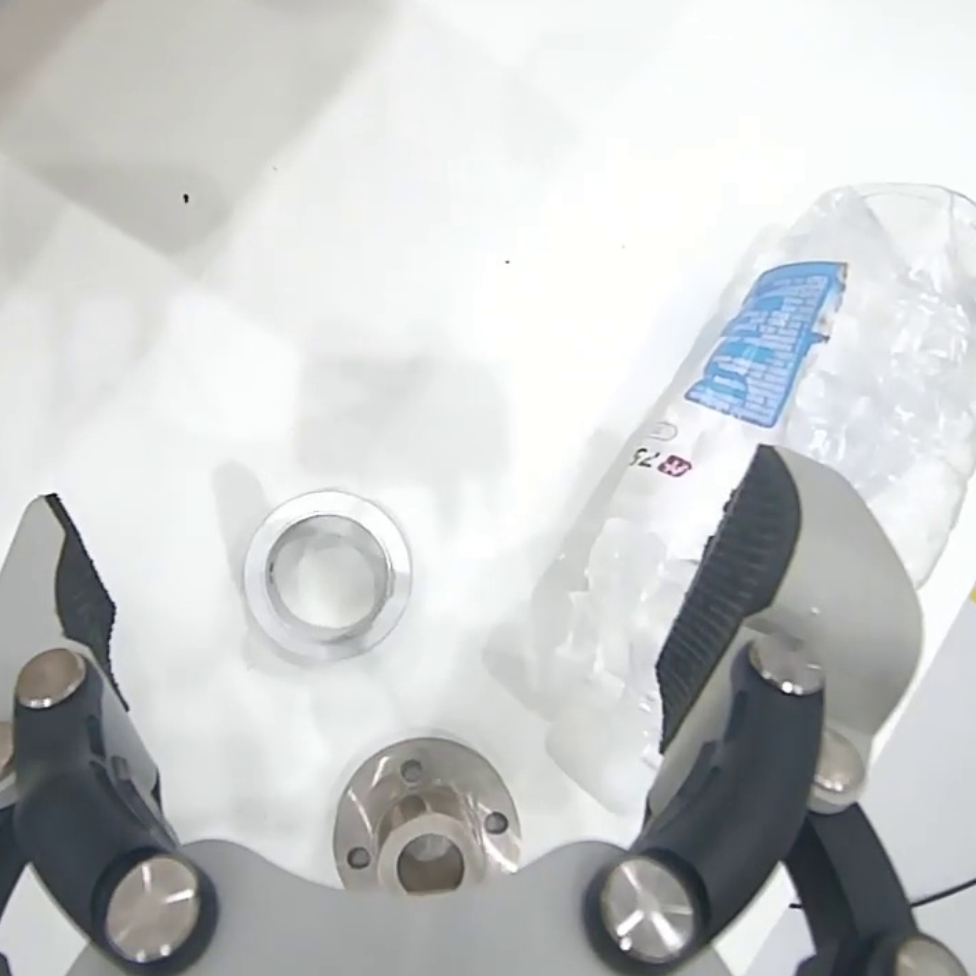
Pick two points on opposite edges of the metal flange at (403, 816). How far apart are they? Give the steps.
Real size ≈ 5.2 cm
Edge pixels: (336, 816), (516, 816)
Apparent size = 516 − 336 = 180 px
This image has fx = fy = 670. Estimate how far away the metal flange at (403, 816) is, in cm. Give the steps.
Distance from the camera = focal length × real size / apparent size = 670 × 5.2 / 180 = 19.4 cm
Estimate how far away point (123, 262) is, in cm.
21.2
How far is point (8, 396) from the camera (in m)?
0.206
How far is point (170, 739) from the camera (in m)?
0.197
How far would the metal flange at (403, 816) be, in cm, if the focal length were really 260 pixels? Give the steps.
Distance from the camera = focal length × real size / apparent size = 260 × 5.2 / 180 = 7.5 cm
